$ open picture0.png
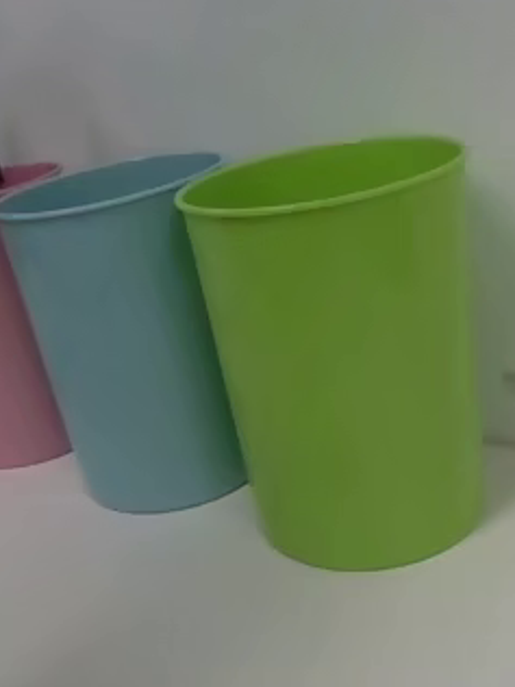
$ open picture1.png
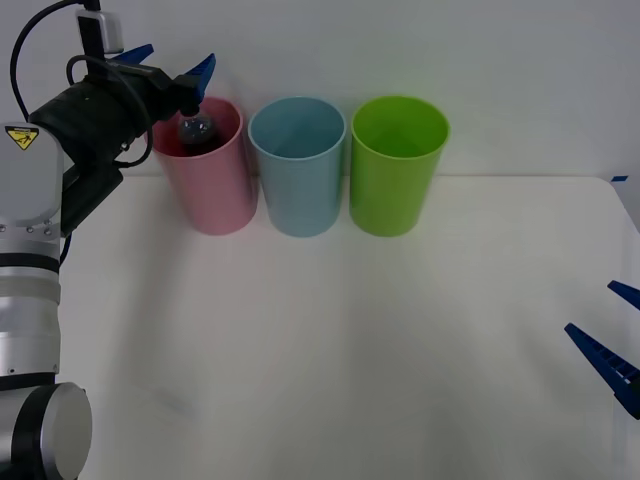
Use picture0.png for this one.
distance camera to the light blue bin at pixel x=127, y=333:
0.543 meters
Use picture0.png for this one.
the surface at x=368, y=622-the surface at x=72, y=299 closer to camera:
The surface at x=368, y=622
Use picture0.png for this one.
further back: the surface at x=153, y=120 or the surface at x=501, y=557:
The surface at x=153, y=120
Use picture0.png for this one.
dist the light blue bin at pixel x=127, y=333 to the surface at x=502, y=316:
0.249 meters
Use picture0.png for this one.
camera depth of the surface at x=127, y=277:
0.526 meters
